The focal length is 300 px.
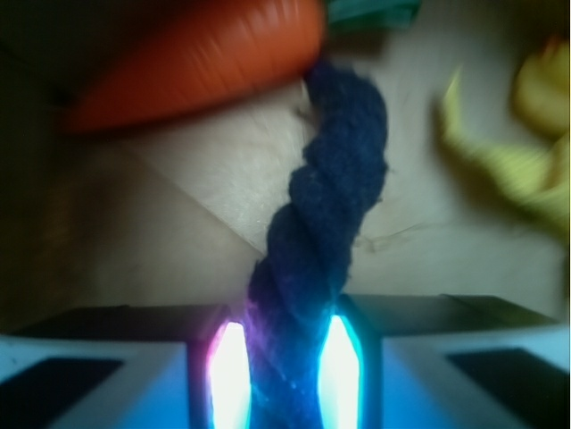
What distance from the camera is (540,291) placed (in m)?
0.11

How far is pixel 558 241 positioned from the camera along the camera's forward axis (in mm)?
115
